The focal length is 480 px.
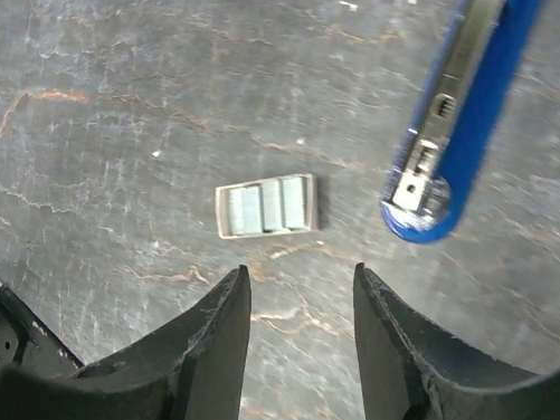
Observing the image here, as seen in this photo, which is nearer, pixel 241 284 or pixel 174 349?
pixel 174 349

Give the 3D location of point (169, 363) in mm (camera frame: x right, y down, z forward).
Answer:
(-18, 25, 78)

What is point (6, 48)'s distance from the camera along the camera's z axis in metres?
0.403

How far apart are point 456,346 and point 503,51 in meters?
0.169

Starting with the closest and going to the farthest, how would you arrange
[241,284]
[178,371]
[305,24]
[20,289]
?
[178,371]
[241,284]
[305,24]
[20,289]

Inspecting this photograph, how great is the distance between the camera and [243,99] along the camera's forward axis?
0.286 metres

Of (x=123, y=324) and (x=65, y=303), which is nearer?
(x=123, y=324)

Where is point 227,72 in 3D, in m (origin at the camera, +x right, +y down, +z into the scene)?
(-0.031, -0.082, 0.292)

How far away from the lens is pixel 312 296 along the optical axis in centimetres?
25.8

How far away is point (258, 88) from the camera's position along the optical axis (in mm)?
280

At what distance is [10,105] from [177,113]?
0.573 ft

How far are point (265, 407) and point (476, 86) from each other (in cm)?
20.1

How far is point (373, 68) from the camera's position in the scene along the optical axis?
0.246 meters

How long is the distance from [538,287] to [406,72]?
4.67 inches

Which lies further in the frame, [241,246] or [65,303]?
[65,303]

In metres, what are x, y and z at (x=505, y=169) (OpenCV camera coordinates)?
(0.102, -0.018, 0.212)

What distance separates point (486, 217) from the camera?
21.6cm

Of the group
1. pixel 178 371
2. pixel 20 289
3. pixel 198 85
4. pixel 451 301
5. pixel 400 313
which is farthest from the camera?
pixel 20 289

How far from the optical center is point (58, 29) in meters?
0.372

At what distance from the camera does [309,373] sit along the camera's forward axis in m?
0.258

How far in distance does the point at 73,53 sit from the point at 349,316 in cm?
27.7

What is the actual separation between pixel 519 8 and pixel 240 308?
18.1 centimetres

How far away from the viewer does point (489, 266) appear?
0.214 meters
